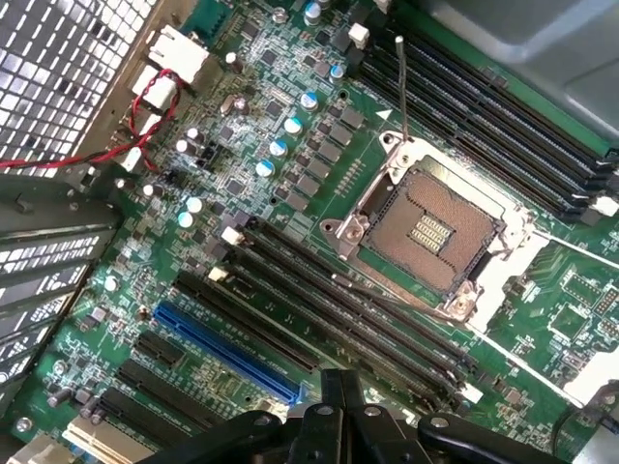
how far is the bare CPU socket near x=430, y=232 from the surface at x=602, y=147 in real life
Answer: 10 cm
how far is the surface at x=509, y=290 from the surface at x=393, y=56 in real life
Answer: 14 cm
how far is the surface at x=470, y=163 from the surface at x=466, y=59 in real life
Answer: 5 cm
how far is the surface at x=360, y=402 from the surface at x=23, y=204 in real life
Answer: 15 cm
What depth would a depth sensor at the camera report for the bare CPU socket near x=430, y=232?
Answer: 21 cm
Depth estimate for the surface at x=360, y=402, please.
Answer: 12 cm
Report the depth value at the surface at x=470, y=163.
Answer: 20 cm
The surface at x=23, y=204 closer than the surface at x=602, y=147? (Y/N)
Answer: Y
